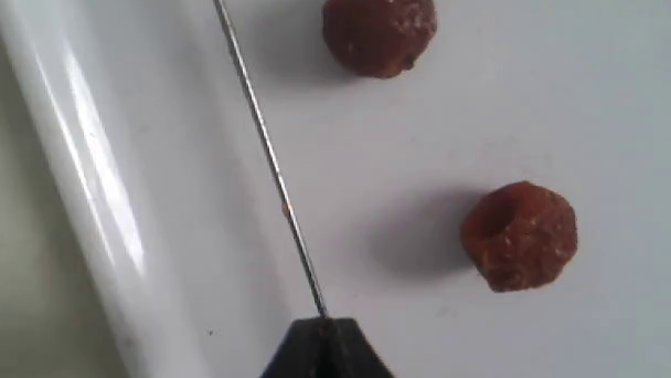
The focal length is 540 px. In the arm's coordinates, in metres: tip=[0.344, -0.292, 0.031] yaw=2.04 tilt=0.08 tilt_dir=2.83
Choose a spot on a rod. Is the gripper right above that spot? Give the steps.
Rod: pixel (231, 34)
Where the gripper would land: (313, 280)
Offset right in the picture ≈ -0.022 m
Offset up in the picture ≈ 0.068 m
Picture right, in the arm's axes = (cos(yaw), sin(yaw)) = (cos(2.04), sin(2.04)) = (-0.452, 0.892)
Picture up, in the arm's axes = (-sin(yaw), cos(yaw)) = (-0.892, -0.452)
Move = offset right × picture right + offset up × picture up = -0.022 × (-0.452, 0.892) + 0.068 × (-0.892, -0.452) = (-0.051, -0.050) m
Goal = tip + move = (0.344, -0.292) + (-0.051, -0.050) = (0.293, -0.342) m
Distance to move = √((-0.051)² + (-0.050)²) = 0.071 m
Lined up (within 0.02 m)? 0.071 ≥ 0.02, so no
